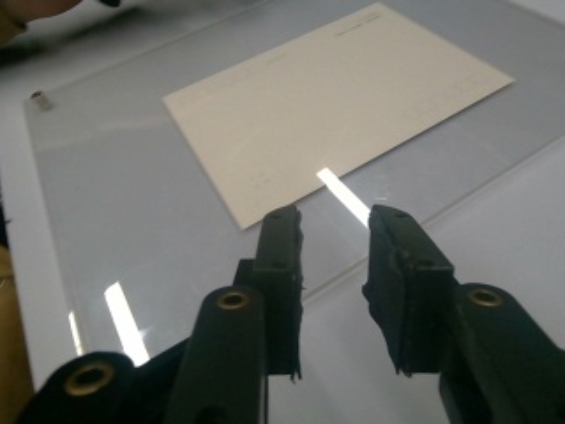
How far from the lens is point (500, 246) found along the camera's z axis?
0.17 m

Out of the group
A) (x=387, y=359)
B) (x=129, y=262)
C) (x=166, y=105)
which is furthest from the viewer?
(x=166, y=105)

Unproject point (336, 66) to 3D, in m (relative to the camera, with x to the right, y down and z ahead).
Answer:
(0.037, -0.101, 0.263)

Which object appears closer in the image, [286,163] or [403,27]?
[286,163]

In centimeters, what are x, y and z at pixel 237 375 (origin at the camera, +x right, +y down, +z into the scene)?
(-0.6, 2.3, 5.3)

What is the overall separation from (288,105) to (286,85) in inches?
0.80

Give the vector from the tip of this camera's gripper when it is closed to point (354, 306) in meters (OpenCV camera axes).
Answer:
(0.016, 0.034, 0.049)

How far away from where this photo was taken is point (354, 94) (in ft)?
0.80

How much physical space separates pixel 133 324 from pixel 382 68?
0.21m

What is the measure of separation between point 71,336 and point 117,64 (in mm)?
220

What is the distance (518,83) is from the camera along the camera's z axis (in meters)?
0.23

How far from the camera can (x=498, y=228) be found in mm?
171

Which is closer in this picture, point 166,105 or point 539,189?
point 539,189

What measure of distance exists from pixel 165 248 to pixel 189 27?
0.720ft

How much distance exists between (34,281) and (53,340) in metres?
0.04

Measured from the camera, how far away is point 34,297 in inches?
7.47

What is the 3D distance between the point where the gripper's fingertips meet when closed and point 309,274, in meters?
0.07

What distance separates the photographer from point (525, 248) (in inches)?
6.43

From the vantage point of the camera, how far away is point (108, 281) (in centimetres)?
18.8

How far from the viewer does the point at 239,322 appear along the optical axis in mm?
64

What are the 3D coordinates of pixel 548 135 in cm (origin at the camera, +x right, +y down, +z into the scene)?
(14.3, -4.1, 19.8)

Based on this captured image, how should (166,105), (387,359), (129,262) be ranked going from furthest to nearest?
(166,105), (129,262), (387,359)

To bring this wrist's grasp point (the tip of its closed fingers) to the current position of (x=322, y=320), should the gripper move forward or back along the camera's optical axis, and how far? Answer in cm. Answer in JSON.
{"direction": "forward", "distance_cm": 4.8}

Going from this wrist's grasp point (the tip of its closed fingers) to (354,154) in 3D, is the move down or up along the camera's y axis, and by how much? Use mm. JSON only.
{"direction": "up", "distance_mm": 38}

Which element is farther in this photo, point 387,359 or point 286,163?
point 286,163

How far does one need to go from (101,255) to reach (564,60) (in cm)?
29.5

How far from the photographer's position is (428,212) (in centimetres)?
18.2
